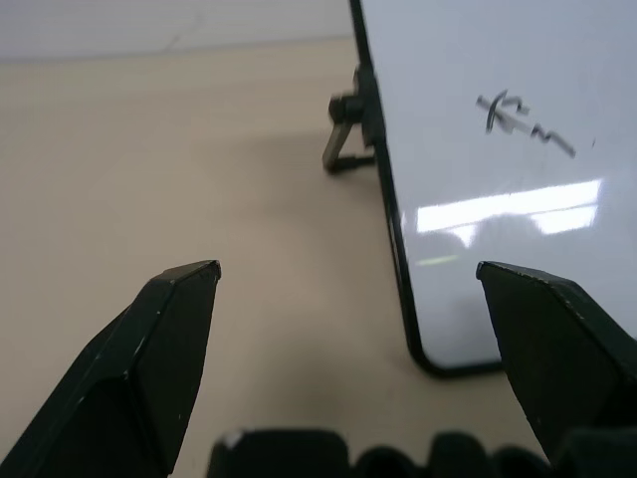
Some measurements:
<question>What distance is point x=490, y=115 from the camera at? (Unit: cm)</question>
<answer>Roughly 16 cm</answer>
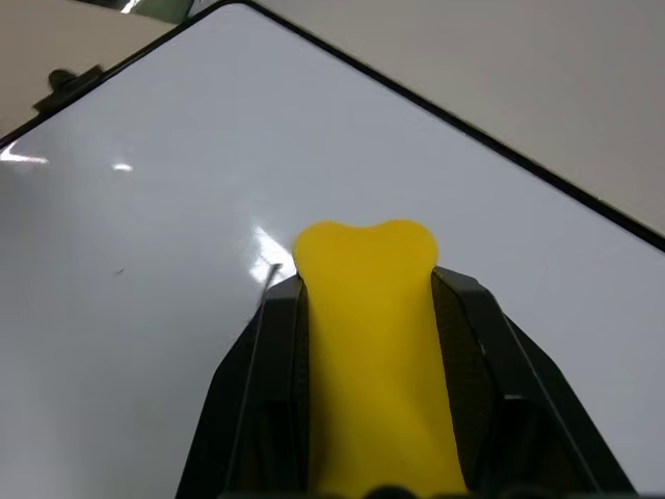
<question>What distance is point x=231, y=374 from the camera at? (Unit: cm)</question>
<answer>Roughly 7 cm</answer>
